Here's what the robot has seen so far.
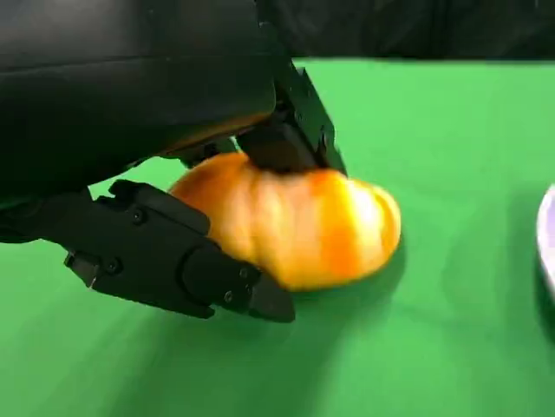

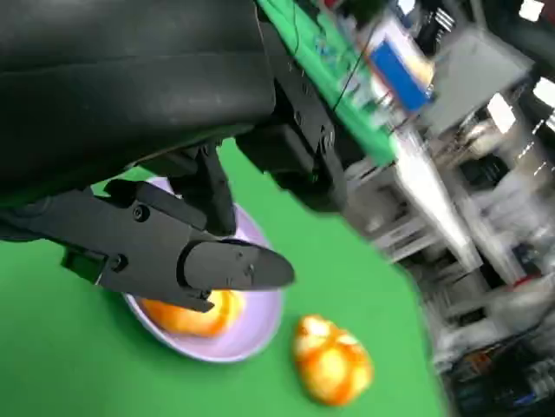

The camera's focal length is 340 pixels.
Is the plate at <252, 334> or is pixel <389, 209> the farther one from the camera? Pixel <389, 209>
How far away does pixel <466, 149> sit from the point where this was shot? 3.085 m
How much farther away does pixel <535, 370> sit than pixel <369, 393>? 1.767 m
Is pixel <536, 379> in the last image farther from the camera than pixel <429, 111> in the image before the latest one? Yes
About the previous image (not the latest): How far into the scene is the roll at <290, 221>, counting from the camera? 0.121 m
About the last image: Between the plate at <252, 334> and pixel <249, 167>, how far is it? 0.273 m
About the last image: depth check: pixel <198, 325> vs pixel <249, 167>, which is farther Pixel <249, 167>
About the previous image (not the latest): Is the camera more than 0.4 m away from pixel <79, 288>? No
